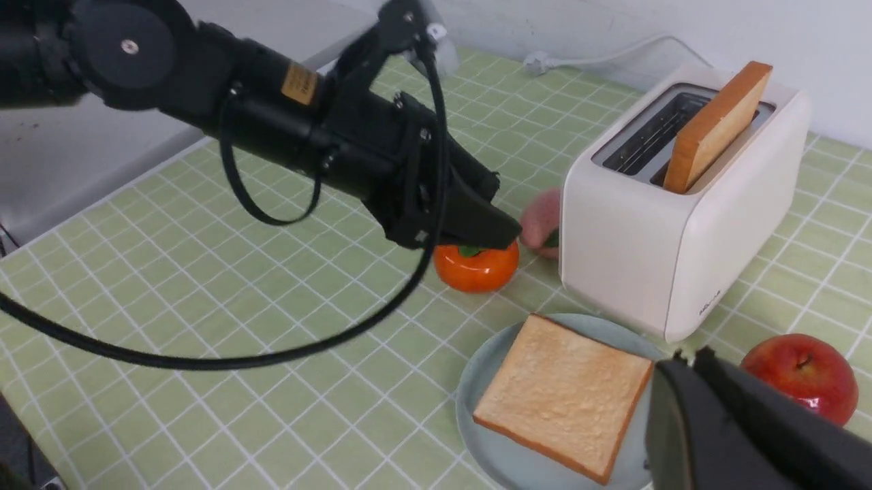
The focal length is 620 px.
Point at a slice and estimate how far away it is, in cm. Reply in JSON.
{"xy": [558, 402], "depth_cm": 50.4}
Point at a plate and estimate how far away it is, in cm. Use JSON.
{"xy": [519, 468], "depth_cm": 50.3}
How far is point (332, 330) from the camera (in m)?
0.663
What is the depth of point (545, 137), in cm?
83.9
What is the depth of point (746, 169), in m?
0.472
